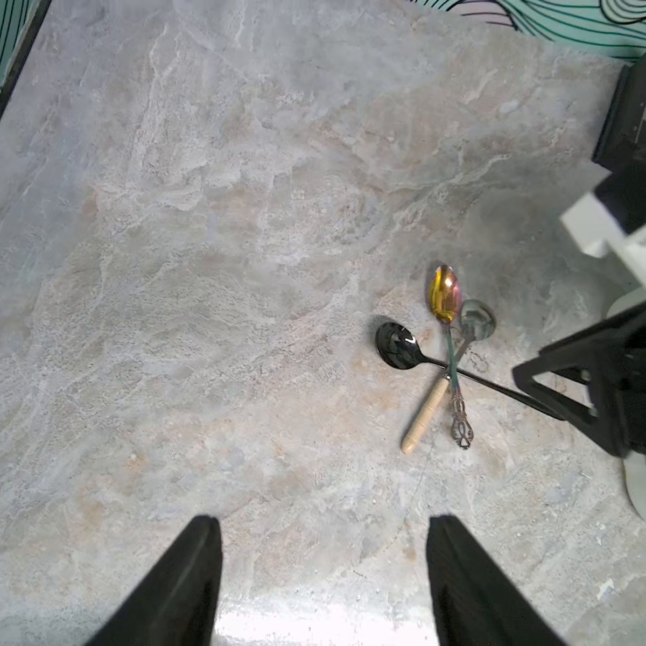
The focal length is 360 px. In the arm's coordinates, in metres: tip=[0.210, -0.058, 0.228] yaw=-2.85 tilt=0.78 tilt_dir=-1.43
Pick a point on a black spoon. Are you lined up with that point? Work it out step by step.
Black spoon: pixel (401, 353)
Spot straight below the gripper: (287, 474)
Gap right in the picture: about 0.103 m
Gap up in the picture: about 0.099 m
Picture right, in the arm's axes = (cos(yaw), sin(yaw)) = (cos(-2.85), sin(-2.85)) = (-0.958, -0.287)
Picture up, in the arm's axes = (-sin(yaw), cos(yaw)) = (0.287, -0.958)
Move = gap right * picture right + gap up * picture up = 0.103 * (-0.958, -0.287) + 0.099 * (0.287, -0.958) = (-0.070, -0.124) m
Goal = tip + move = (0.210, -0.058) + (-0.070, -0.124) = (0.140, -0.182) m
Distance to move = sqrt((-0.070)^2 + (-0.124)^2) = 0.142 m
Lined up (within 0.02 m)? 0.142 >= 0.02, so no
